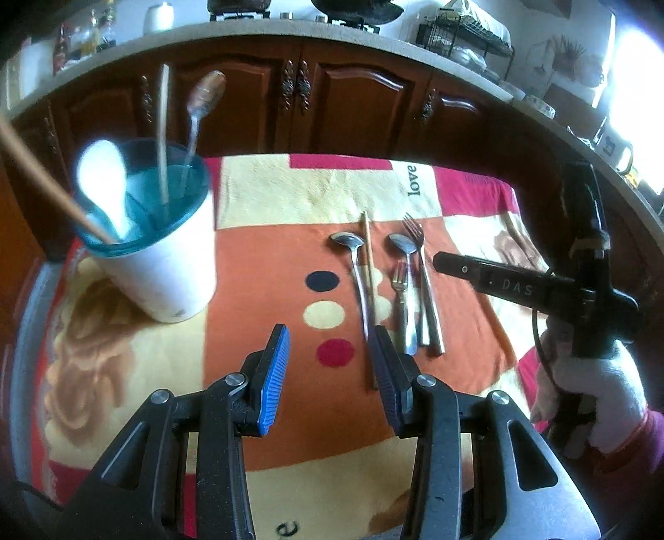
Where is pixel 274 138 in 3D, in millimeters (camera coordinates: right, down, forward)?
(-156, -391, 668)

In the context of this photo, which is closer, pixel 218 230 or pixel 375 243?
pixel 218 230

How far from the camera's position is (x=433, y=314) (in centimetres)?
26.4

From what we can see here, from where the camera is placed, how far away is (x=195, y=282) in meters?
0.195

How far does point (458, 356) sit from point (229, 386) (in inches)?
9.68

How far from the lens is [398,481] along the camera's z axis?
0.154 meters

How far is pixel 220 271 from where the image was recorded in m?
0.261

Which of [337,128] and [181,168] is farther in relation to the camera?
[337,128]

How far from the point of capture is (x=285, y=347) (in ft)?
0.365

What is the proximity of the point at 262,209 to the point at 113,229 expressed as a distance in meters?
0.190

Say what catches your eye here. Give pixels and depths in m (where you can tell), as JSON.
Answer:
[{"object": "white spoon", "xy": [103, 183]}, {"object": "patterned blanket", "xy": [323, 195], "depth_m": 0.342}]

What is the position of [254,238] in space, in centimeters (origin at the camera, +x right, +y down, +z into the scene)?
(-8.8, -4.0, 29.6)

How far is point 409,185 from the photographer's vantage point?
37.8 cm

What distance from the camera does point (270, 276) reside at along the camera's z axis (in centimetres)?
26.8

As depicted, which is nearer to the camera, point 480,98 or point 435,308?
point 435,308

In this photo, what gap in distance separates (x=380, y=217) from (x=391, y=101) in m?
0.531

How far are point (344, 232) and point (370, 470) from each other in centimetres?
26.7

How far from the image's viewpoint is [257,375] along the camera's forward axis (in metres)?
0.082
